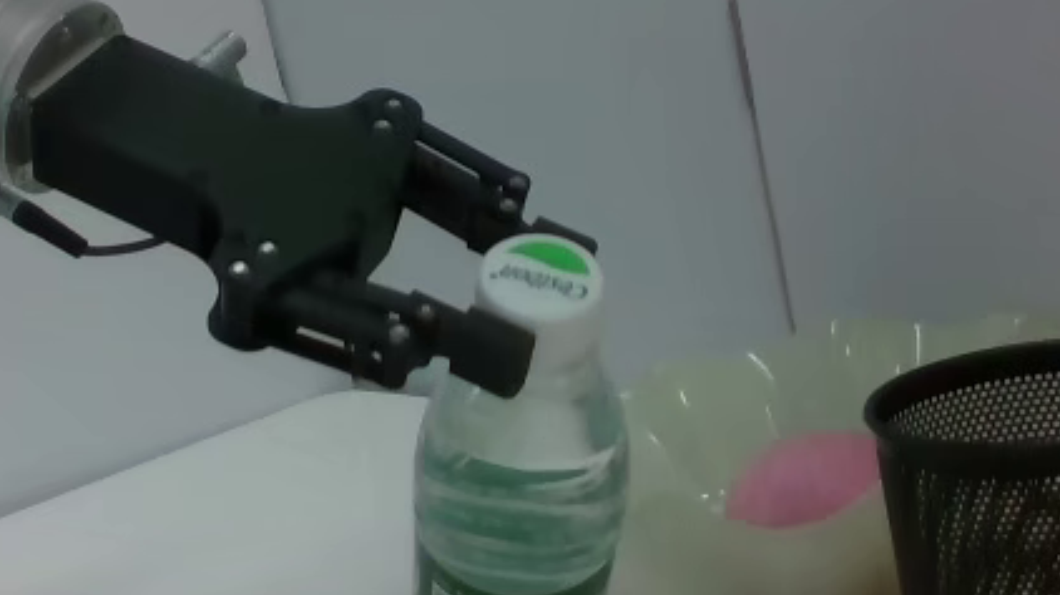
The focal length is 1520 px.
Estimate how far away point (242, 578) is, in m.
0.687
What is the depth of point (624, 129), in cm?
73.5
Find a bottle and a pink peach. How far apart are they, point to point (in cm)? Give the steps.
Bottle: pixel (521, 530), depth ≈ 41.3 cm
Pink peach: pixel (805, 473), depth ≈ 49.0 cm
Difference across the image ≈ 9.9 cm
Depth difference = 49.0 - 41.3 = 7.7 cm
Total distance = √(difference across the image² + depth difference²) = √(9.9² + 7.7²) = 12.5 cm
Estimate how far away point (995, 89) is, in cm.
56.6
